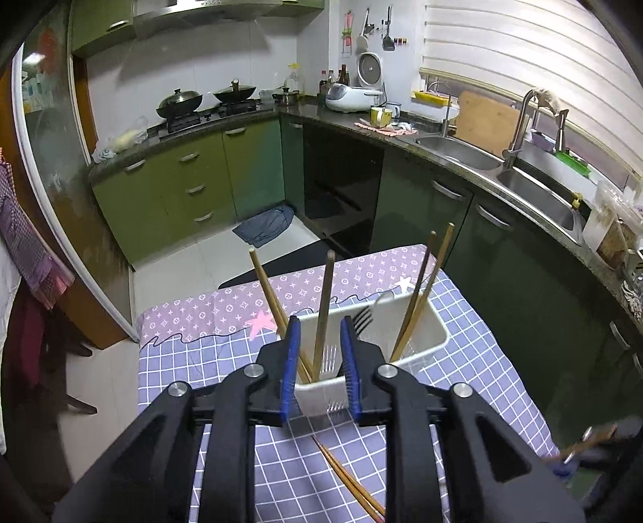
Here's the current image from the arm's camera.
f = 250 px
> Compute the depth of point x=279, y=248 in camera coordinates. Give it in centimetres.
Roughly 162.3 cm
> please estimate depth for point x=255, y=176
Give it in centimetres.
Roughly 160.4 cm
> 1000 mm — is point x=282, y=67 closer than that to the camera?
No
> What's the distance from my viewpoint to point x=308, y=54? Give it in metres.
Roughly 1.471 m
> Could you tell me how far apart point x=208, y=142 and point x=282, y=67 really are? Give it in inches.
Roughly 41.8 in
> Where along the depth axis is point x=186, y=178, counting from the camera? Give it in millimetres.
Roughly 1304 mm
